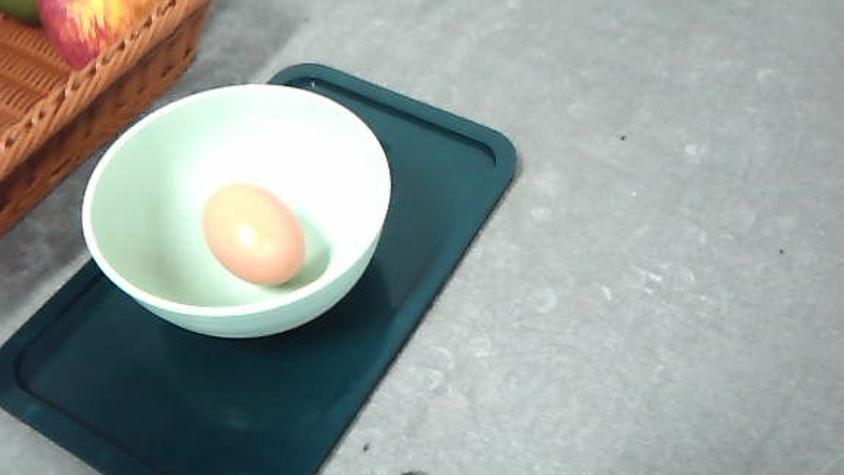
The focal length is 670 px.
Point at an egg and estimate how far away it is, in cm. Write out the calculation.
Position in the image: (253, 232)
Edge pixels: (213, 194), (294, 275)
Apparent size = sqrt((294 - 213)^2 + (275 - 194)^2) = 115 px
True size ≈ 5.6 cm
Depth = focal length * true size / apparent size = 670 * 5.6 / 115 = 32.6 cm
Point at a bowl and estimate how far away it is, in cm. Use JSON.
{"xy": [289, 140], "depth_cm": 33.1}
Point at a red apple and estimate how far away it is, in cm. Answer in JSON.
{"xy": [86, 18], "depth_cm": 35.6}
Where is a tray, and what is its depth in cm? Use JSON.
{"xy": [217, 428], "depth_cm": 30.0}
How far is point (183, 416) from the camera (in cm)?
30.4
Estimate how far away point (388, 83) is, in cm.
42.0
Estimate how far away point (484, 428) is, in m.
0.30
